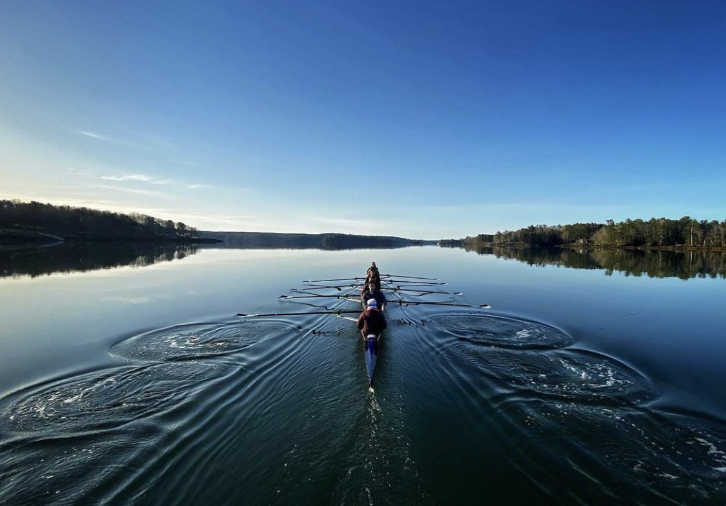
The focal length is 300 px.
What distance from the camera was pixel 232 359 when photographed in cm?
1032

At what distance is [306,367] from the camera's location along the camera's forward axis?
10.0 metres

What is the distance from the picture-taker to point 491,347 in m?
11.7

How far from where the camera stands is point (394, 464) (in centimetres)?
562

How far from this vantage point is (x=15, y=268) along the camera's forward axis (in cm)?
3419

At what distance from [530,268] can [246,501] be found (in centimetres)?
4627

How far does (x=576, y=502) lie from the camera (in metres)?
4.84

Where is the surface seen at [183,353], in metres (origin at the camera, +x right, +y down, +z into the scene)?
(-6.49, 3.63, 10.74)

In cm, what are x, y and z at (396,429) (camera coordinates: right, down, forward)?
(75, 396, 668)

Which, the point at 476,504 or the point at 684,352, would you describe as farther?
the point at 684,352

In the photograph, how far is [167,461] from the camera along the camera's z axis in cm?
561

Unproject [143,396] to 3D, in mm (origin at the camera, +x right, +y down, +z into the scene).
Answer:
(-5725, 3741, 7758)

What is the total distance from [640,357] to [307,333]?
13.2 metres

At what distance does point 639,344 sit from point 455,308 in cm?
839

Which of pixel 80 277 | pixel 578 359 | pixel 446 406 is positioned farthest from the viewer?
pixel 80 277

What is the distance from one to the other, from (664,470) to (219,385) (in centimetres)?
1013

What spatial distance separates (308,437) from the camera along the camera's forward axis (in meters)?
6.33

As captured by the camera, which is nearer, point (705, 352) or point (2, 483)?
point (2, 483)

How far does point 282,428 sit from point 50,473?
398 centimetres

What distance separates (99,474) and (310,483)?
373 centimetres

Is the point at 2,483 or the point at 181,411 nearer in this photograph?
the point at 2,483

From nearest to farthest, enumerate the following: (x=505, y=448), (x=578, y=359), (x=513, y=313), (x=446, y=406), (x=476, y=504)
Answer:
(x=476, y=504) → (x=505, y=448) → (x=446, y=406) → (x=578, y=359) → (x=513, y=313)

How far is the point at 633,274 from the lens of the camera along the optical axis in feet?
118
